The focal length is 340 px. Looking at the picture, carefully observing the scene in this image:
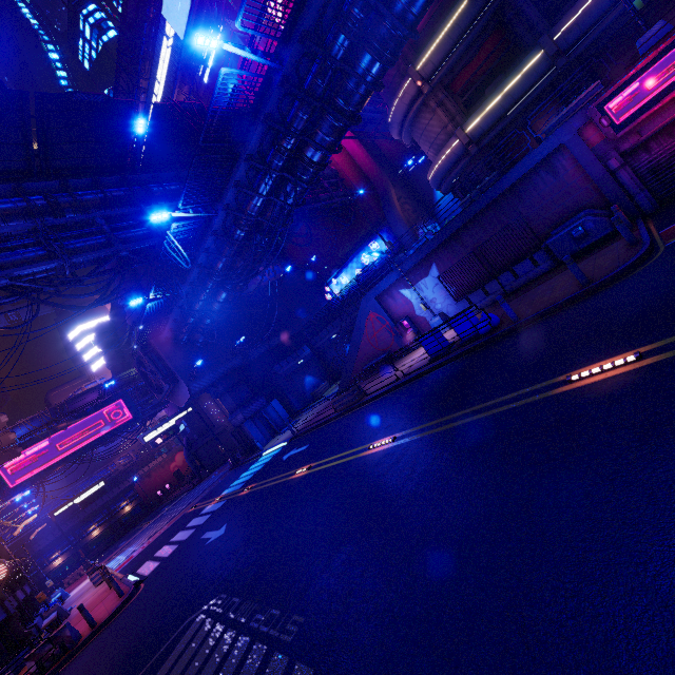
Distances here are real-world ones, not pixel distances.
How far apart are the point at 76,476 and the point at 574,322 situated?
7913 cm

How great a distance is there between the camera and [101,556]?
44.4 m

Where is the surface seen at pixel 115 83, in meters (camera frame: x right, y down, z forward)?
(-28.55, -32.62, 43.41)

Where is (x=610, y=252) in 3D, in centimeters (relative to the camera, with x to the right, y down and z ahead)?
(932, -290, 1154)

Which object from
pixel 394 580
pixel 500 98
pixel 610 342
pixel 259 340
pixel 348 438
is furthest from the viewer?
pixel 259 340

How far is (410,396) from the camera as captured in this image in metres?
13.2

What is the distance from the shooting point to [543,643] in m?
3.06

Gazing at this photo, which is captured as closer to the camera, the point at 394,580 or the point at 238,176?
the point at 394,580

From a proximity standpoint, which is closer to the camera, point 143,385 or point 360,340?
point 360,340

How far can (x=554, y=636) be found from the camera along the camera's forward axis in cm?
306

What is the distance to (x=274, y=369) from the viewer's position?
33688 mm

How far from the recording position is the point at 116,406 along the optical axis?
136 feet

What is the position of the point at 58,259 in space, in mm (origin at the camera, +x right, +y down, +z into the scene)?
(-12993, -3610, 15719)

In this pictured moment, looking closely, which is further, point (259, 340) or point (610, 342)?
point (259, 340)

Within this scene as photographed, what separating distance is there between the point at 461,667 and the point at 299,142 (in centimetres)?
1728

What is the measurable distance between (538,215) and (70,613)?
1335 inches

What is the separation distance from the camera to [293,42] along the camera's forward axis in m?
11.4

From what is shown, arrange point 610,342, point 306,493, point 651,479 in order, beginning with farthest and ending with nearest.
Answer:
point 306,493 → point 610,342 → point 651,479

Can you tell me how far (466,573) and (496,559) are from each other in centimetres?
42

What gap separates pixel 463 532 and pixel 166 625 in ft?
30.8

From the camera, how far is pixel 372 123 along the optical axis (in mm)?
29062

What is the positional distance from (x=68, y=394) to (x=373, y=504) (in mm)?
79413

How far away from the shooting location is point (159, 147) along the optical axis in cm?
2025
